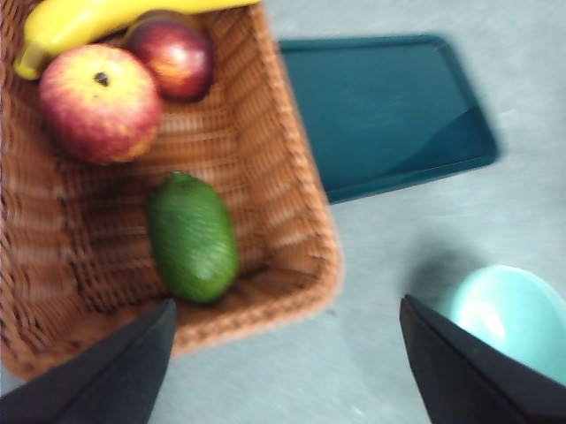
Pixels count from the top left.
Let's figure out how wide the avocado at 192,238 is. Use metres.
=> 0.051 m
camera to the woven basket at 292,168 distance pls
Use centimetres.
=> 28.5 cm
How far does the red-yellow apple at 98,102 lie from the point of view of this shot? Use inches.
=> 9.2 in
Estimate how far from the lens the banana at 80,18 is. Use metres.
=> 0.268 m
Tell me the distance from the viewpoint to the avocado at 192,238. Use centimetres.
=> 24.1 cm
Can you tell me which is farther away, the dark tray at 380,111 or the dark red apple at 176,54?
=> The dark tray
